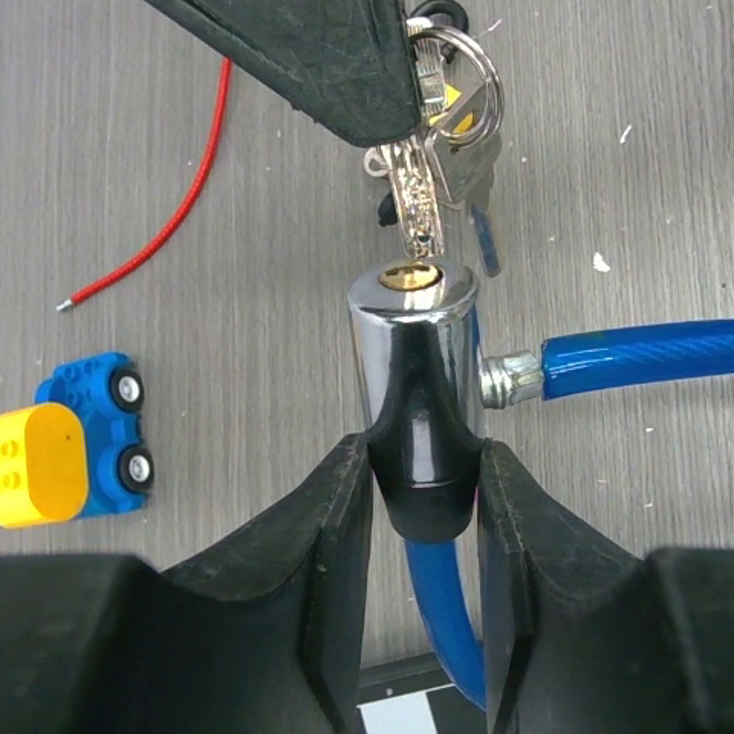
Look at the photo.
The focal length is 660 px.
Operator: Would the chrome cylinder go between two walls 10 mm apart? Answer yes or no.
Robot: no
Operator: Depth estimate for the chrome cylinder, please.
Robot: ~117 mm
